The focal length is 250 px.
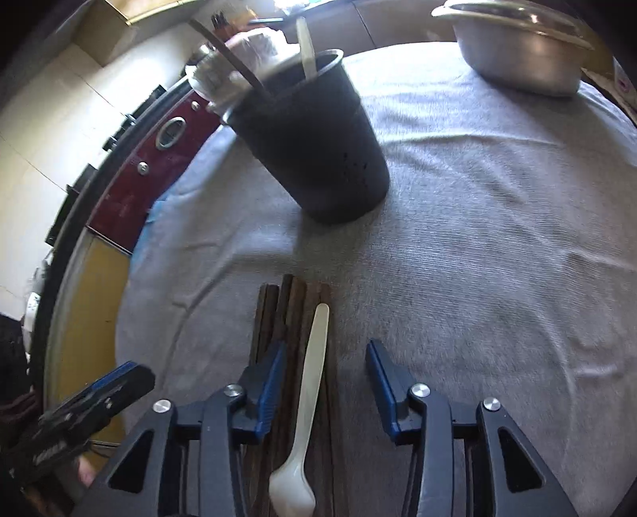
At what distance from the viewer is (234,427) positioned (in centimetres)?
6.5

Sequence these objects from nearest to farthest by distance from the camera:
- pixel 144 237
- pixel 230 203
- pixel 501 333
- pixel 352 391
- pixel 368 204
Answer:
pixel 501 333
pixel 352 391
pixel 368 204
pixel 230 203
pixel 144 237

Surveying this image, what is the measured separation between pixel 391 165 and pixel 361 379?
16.0cm

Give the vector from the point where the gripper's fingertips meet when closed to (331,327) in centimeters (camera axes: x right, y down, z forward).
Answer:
(0.4, -0.8, 1.6)

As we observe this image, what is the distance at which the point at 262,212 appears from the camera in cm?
22.3

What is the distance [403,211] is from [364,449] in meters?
0.15

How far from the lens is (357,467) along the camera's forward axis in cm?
10.3

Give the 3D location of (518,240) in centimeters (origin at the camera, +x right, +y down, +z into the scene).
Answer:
(11.7, -2.3, 11.0)

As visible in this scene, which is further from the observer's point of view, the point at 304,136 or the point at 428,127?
the point at 428,127

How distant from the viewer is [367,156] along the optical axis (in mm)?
136

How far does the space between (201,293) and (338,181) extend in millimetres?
167

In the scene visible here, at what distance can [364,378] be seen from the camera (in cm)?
12.4

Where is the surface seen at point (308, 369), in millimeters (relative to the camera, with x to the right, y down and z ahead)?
(-8, 50, 130)

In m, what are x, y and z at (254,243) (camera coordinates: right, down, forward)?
(-0.060, -0.032, 0.208)

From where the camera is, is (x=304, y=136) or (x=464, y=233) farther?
(x=464, y=233)

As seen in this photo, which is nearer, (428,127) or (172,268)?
(428,127)

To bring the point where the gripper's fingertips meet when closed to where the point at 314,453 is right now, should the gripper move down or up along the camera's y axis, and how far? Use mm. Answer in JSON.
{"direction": "down", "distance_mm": 64}

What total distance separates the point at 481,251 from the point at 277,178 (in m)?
0.14

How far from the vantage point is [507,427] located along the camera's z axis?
0.05 metres

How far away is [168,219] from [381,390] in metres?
0.41

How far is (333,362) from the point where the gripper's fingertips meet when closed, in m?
0.01

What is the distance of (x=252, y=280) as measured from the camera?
0.629 ft

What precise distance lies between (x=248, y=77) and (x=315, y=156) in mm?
88

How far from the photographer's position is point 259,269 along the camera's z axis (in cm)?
19.3

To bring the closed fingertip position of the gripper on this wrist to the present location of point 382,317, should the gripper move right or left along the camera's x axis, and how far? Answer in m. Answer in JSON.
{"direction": "right", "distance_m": 0.032}

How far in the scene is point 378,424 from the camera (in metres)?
0.11

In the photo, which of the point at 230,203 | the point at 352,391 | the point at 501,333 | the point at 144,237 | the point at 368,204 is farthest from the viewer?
the point at 144,237
